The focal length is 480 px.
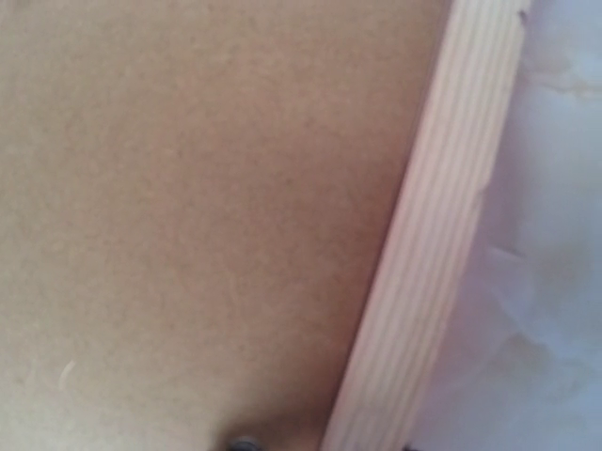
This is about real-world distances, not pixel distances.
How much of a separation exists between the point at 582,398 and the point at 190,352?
0.088 meters

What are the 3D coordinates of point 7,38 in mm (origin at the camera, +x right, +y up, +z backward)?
(-77, 50, -112)

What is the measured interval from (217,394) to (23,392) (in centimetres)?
5.5

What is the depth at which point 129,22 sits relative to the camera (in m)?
0.106

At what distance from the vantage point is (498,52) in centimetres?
9.4

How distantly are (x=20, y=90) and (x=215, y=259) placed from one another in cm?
6.8

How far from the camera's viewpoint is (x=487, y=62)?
9.5cm

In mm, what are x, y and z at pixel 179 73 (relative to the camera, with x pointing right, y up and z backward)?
(-27, 35, -105)

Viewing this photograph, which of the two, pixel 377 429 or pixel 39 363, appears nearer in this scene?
pixel 377 429

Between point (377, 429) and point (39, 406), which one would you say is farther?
point (39, 406)

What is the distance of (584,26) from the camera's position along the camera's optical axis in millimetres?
94

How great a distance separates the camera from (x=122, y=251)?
0.357ft

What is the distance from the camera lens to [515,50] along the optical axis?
0.310 feet

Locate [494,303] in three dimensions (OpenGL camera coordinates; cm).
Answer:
(4.2, -1.6, -9.6)

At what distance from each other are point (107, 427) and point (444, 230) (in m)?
0.093

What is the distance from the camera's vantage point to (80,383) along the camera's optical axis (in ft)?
0.364

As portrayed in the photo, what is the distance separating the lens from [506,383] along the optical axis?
9.5 cm

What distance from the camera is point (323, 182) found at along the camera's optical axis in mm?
100

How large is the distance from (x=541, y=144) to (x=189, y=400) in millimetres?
98

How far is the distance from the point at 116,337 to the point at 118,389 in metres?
0.013
